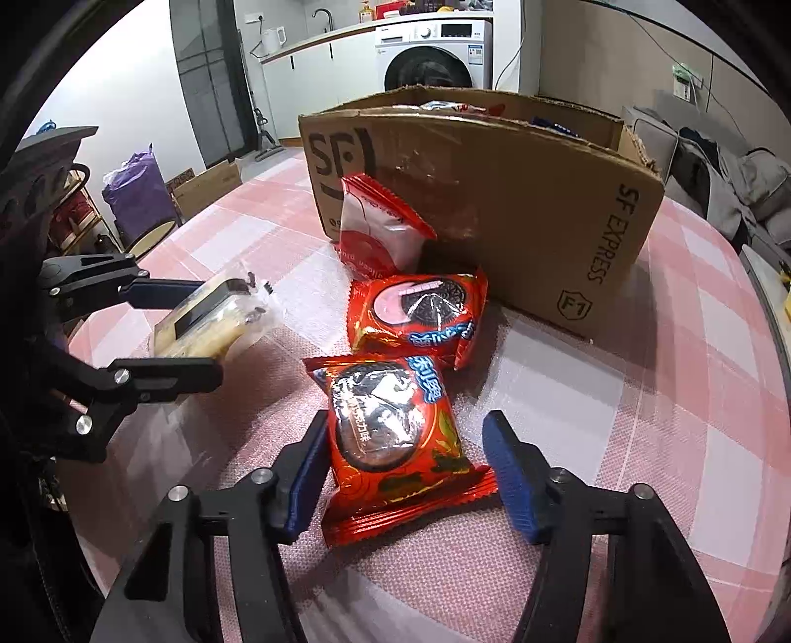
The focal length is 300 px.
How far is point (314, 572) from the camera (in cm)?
11.1
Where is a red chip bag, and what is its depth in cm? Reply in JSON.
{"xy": [421, 313], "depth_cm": 15.5}
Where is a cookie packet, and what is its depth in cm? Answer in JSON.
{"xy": [399, 463], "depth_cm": 10.7}
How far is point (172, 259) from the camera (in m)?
0.296
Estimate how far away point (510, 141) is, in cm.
11.8
